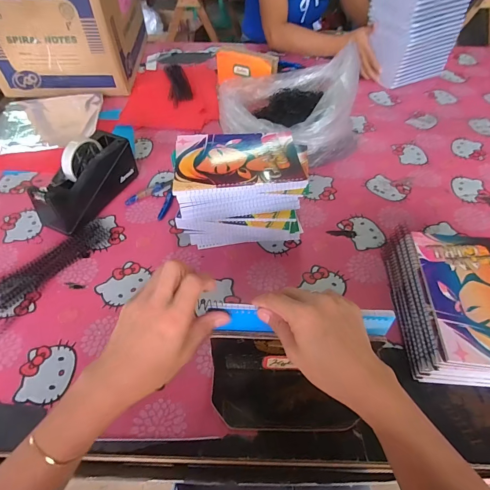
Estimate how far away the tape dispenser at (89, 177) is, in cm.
62.5
